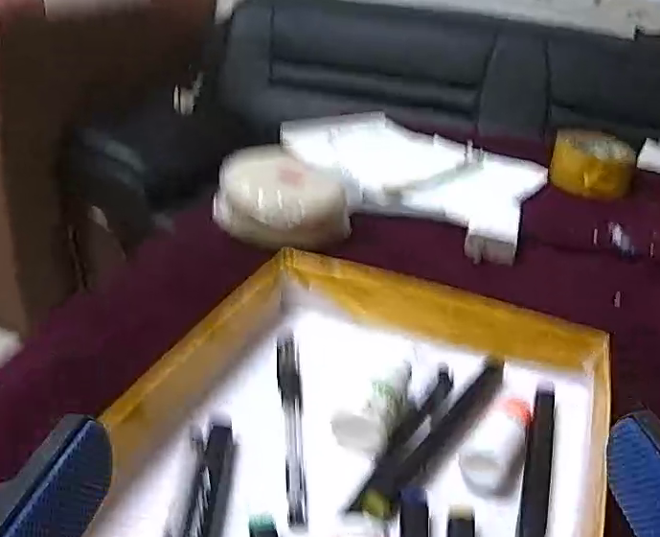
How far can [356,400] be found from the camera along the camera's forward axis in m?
0.30

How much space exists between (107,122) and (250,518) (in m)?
1.38

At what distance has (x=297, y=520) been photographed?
26.4 centimetres

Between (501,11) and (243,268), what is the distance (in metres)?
1.56

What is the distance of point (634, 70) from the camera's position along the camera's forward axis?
1434 mm

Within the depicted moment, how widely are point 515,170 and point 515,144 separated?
0.391 ft

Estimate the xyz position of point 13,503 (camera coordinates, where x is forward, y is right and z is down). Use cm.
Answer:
(7.7, -4.9, 3.7)

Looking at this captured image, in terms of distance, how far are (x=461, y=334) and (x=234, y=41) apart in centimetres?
153.6

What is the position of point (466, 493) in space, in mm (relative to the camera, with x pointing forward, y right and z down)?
(286, 69, 117)

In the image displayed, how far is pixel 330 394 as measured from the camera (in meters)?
0.35

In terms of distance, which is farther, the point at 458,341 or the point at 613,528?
the point at 458,341

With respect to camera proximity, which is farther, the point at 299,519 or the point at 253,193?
the point at 253,193

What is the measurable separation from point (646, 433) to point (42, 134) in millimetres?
1469

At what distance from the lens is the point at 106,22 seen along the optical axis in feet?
4.52

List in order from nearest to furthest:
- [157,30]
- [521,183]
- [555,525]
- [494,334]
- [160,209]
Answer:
[555,525] < [494,334] < [521,183] < [160,209] < [157,30]

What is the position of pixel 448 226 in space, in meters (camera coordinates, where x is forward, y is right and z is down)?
(0.564, 0.115, -0.040)

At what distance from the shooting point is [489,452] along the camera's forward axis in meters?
0.28

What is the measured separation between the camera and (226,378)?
0.35m

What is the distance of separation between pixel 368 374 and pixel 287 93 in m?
1.46

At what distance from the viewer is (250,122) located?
1668mm

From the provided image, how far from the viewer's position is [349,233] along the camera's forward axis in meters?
0.54

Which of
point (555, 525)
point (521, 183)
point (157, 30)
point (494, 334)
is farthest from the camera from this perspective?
point (157, 30)

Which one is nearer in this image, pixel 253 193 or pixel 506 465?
pixel 506 465
